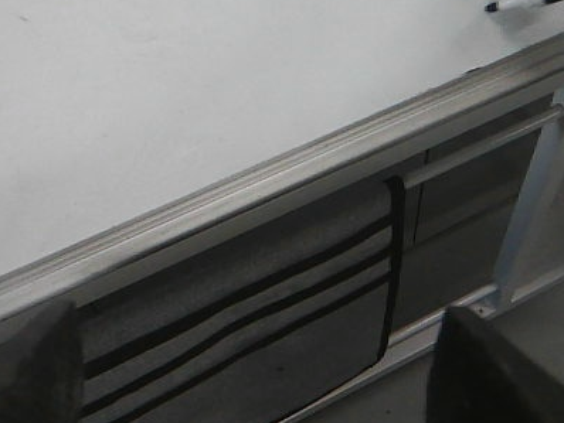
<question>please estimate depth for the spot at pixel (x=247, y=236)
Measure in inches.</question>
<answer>Roughly 17.3 inches</answer>
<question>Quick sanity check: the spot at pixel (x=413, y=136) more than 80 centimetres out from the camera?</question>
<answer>No</answer>
